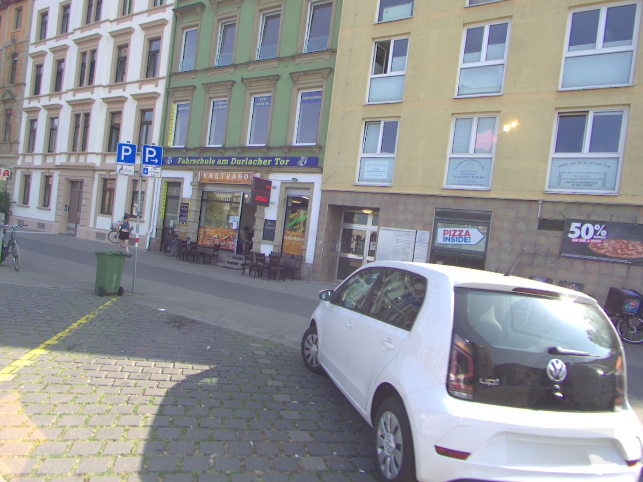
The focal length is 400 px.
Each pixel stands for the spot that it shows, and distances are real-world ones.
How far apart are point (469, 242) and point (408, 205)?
7.20 ft

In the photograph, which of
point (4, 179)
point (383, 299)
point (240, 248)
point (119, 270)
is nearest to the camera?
point (383, 299)

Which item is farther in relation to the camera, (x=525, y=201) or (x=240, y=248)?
(x=240, y=248)

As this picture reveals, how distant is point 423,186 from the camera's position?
41.9ft

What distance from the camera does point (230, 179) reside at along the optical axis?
1656cm

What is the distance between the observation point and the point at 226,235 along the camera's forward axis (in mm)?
17133

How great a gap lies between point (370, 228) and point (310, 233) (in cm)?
228

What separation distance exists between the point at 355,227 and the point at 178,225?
27.9 feet

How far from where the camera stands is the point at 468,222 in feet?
40.2

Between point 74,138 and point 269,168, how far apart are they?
14.6 metres

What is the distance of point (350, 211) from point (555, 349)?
40.7ft

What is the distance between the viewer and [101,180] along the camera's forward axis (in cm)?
2134

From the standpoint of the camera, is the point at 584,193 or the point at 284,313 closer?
the point at 284,313

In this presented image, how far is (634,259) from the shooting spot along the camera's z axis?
10.3 m

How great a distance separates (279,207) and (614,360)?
13.7 m

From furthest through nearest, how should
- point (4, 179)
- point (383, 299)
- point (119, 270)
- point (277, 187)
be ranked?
point (4, 179), point (277, 187), point (119, 270), point (383, 299)

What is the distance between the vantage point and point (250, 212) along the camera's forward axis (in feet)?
73.7

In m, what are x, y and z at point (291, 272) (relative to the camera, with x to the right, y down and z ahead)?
(-1.18, 1.19, 15.18)

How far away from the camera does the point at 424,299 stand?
8.69ft

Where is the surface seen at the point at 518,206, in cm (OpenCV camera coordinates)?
(561, -95, 1159)

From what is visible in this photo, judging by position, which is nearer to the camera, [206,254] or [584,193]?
[584,193]

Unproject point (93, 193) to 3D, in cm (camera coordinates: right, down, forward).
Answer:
(-1265, -254, 2153)

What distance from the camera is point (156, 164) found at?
28.0 feet
